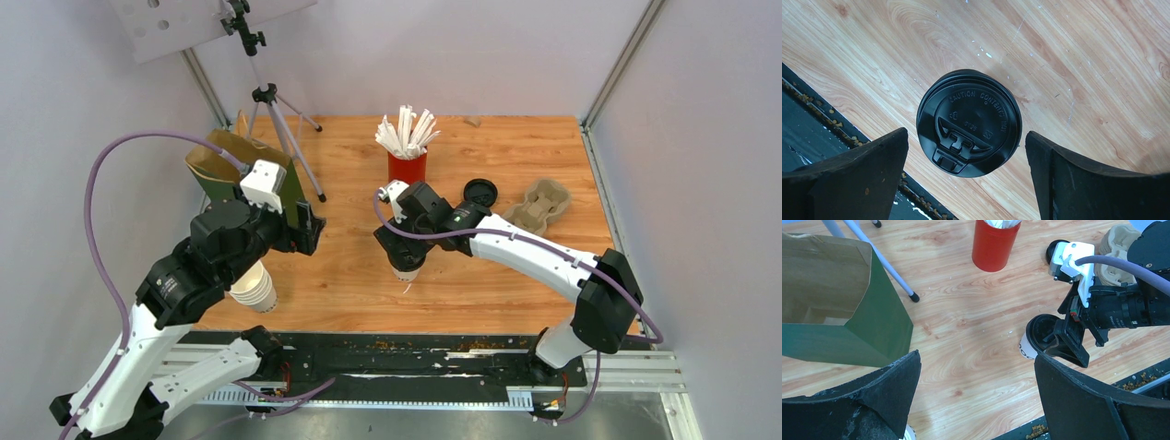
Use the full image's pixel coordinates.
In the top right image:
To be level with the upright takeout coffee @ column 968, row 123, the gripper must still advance 0.8 cm.
